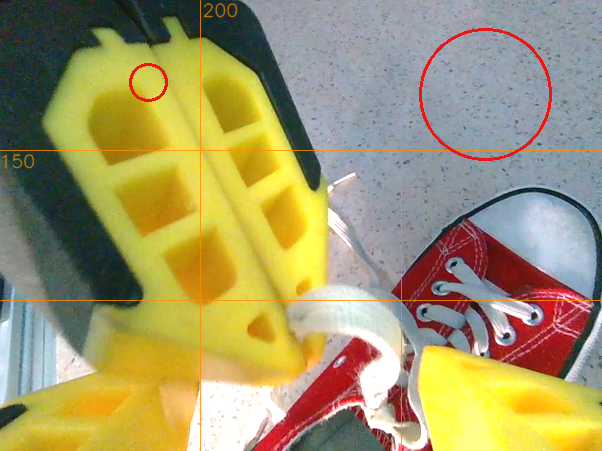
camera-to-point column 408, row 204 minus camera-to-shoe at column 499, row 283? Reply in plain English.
From the viewpoint, point column 408, row 204 is farther than the shoe at column 499, row 283 by approximately 7.8 centimetres.
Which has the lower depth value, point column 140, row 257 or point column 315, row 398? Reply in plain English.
Between point column 140, row 257 and point column 315, row 398, the one closer to the camera is point column 140, row 257.
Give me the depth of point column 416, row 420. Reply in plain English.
The camera sees point column 416, row 420 at a depth of 13.1 centimetres.
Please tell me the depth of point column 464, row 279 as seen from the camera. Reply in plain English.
Relative to the camera, point column 464, row 279 sits at a depth of 18.1 centimetres.
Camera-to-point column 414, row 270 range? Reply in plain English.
From the look of it, point column 414, row 270 is 20.2 centimetres from the camera.
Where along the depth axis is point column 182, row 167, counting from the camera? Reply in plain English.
Point column 182, row 167 sits 5.6 centimetres from the camera.
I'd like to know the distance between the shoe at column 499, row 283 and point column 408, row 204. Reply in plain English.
A straight line from the shoe at column 499, row 283 to point column 408, row 204 would be 9.3 centimetres long.
